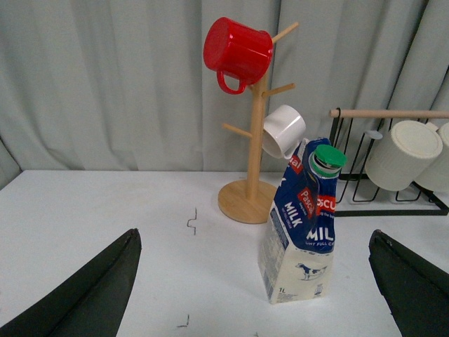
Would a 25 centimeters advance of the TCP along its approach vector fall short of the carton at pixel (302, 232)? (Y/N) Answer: N
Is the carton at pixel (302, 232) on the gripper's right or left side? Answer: right
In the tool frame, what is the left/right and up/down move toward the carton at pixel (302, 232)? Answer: 7.5 centimeters to the right, then 13.8 centimeters down
